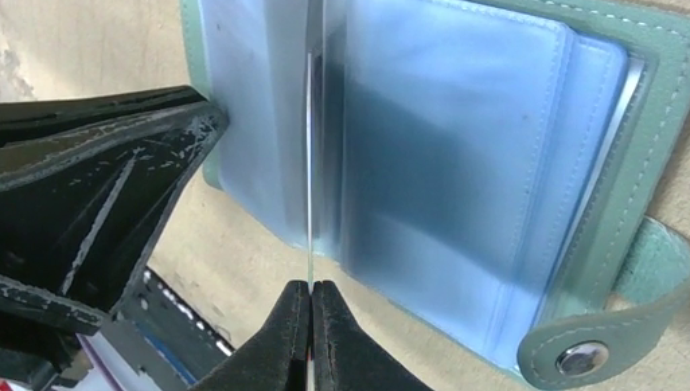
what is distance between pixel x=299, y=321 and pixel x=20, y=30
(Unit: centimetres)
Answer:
31.3 centimetres
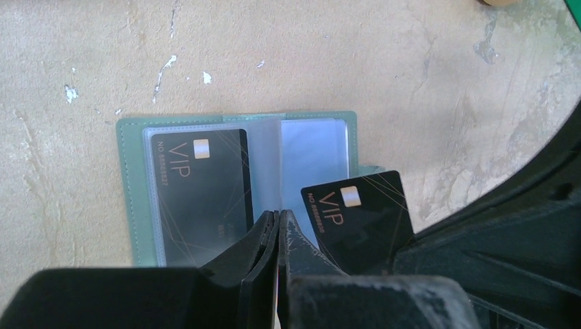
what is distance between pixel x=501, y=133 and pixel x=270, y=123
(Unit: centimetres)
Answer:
26.2 centimetres
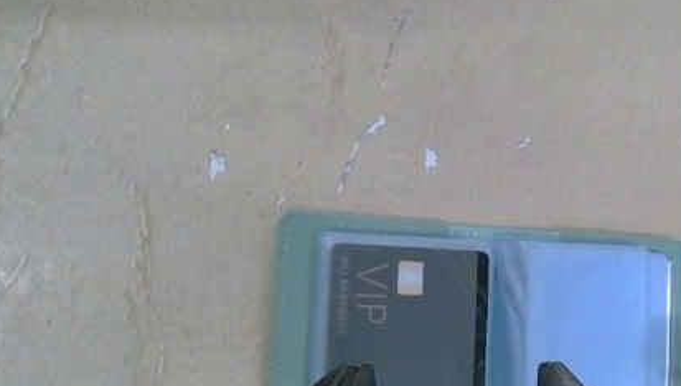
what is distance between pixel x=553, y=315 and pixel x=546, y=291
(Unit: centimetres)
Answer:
0.9 centimetres
